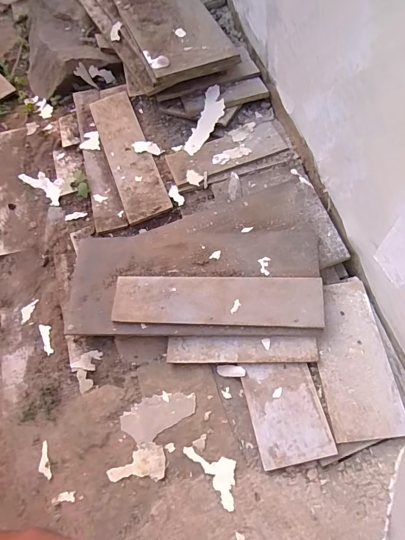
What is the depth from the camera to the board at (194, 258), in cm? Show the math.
Opposite edges: (66, 308), (317, 237)
True size parallel to the image plane: about 37.6 cm
Size in pixels = sqrt((317 - 66)^2 + (308 - 237)^2) = 261 px
Focal length: about 370 px
Distance = focal length * true size / size in pixels = 370 * 37.6 / 261 = 53.3 cm
